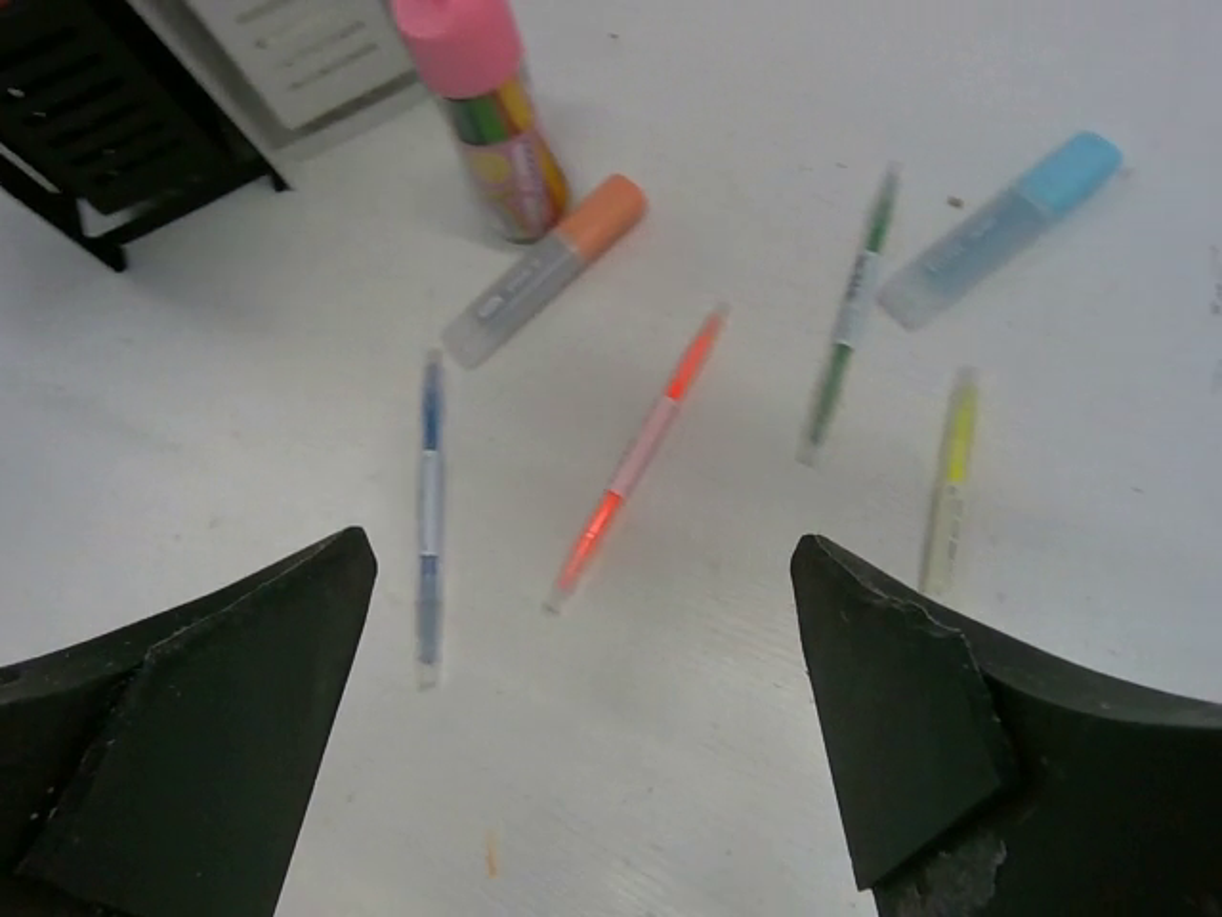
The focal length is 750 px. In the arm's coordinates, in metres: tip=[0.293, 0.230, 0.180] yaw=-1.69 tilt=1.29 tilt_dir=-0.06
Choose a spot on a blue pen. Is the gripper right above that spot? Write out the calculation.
Blue pen: at (430, 501)
Where the gripper would land: (671, 667)
Error right in the picture ≈ -0.105 m
Error up in the picture ≈ 0.072 m
Picture right, in the arm's axes = (cos(yaw), sin(yaw)) = (cos(-1.69), sin(-1.69)) = (-0.119, -0.993)
Picture up, in the arm's axes = (-sin(yaw), cos(yaw)) = (0.993, -0.119)
Move = error right × picture right + error up × picture up = -0.105 × (-0.119, -0.993) + 0.072 × (0.993, -0.119) = (0.084, 0.096) m
Goal = tip + move = (0.293, 0.230) + (0.084, 0.096) = (0.377, 0.326) m
Distance to move = √(0.084² + 0.096²) = 0.128 m
Lined up (within 0.02 m)? 0.128 ≥ 0.02, so no
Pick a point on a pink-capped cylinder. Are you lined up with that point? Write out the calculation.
Pink-capped cylinder: at (464, 42)
Where the gripper would land: (671, 667)
Error right in the picture ≈ -0.056 m
Error up in the picture ≈ 0.200 m
Picture right, in the arm's axes = (cos(yaw), sin(yaw)) = (cos(-1.69), sin(-1.69)) = (-0.119, -0.993)
Picture up, in the arm's axes = (-sin(yaw), cos(yaw)) = (0.993, -0.119)
Move = error right × picture right + error up × picture up = -0.056 × (-0.119, -0.993) + 0.200 × (0.993, -0.119) = (0.205, 0.032) m
Goal = tip + move = (0.293, 0.230) + (0.205, 0.032) = (0.498, 0.262) m
Distance to move = √(0.205² + 0.032²) = 0.207 m
Lined up (within 0.02 m)? 0.207 ≥ 0.02, so no
